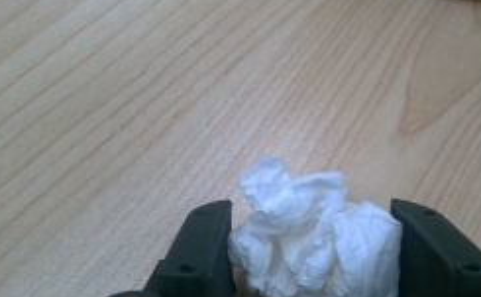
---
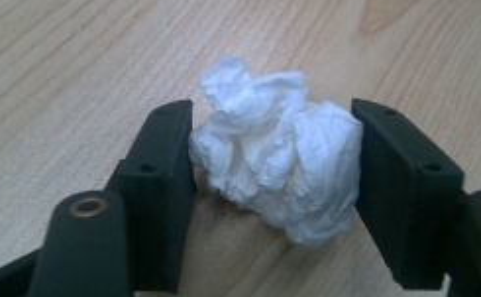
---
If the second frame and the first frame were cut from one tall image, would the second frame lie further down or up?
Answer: down
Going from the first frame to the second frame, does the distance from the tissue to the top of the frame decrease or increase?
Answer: decrease
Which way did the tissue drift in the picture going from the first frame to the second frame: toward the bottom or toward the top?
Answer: toward the top
